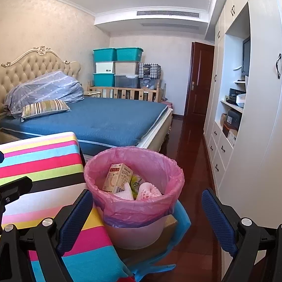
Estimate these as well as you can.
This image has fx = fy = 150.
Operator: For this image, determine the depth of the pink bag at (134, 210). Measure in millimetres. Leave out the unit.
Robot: 243
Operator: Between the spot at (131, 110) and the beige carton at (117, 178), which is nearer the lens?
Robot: beige carton at (117, 178)
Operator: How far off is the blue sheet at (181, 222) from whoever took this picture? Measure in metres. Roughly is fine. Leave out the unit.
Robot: 0.45
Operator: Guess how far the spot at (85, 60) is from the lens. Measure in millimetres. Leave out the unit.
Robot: 3048
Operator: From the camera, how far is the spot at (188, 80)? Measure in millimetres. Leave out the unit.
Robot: 3622
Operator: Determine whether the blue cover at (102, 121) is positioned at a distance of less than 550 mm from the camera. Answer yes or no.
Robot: No.
